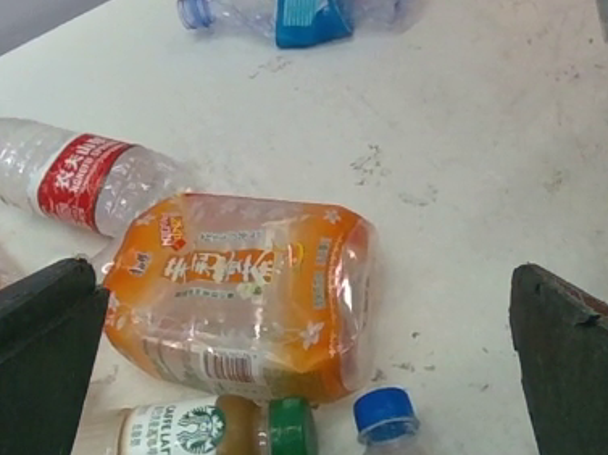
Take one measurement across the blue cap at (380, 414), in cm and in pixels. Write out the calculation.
Physical span: about 2.9 cm
Endpoints: (355, 421), (411, 406)
Span in pixels = sqrt((411 - 355)^2 + (421 - 406)^2) = 58 px
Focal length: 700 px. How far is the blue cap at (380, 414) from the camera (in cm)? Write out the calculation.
Distance = focal length * physical span / span in pixels = 700 * 2.9 / 58 = 35.0 cm
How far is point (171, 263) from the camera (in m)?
0.394
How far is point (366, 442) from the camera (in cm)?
34.7
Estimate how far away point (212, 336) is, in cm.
36.4
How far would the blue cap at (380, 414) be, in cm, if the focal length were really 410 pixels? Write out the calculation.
Distance = focal length * physical span / span in pixels = 410 * 2.9 / 58 = 20.5 cm
